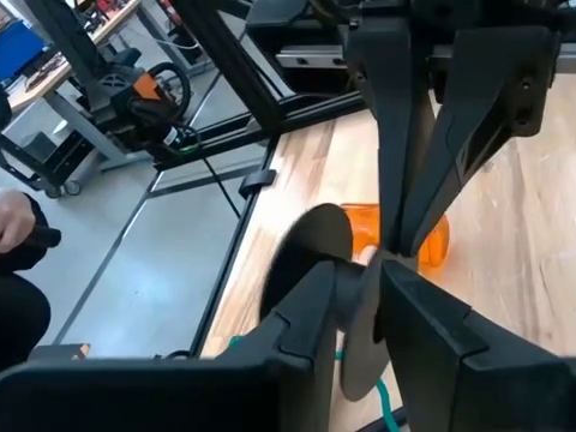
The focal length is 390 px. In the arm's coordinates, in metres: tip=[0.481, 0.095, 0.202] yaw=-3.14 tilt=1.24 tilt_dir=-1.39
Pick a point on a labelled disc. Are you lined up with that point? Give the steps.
Labelled disc: pixel (317, 239)
Spot straight below the gripper: below the image
Gap right in the image: about -0.020 m
Gap up in the image: about 0.039 m
Image right, in the arm's axes = (cos(yaw), sin(yaw)) = (cos(-3.14), sin(-3.14)) = (-1.000, -0.002)
Image up, in the arm's axes = (-sin(yaw), cos(yaw)) = (0.002, -1.000)
Move = gap right * image right + gap up * image up = -0.020 * (-1.000, -0.002) + 0.039 * (0.002, -1.000) = (0.020, -0.039) m
New position = tip + move = (0.481, 0.095) + (0.020, -0.039) = (0.501, 0.056) m
Distance to move = sqrt(0.020^2 + (-0.039)^2) = 0.044 m
Lined up (within 0.02 m)? 0.044 >= 0.02, so no
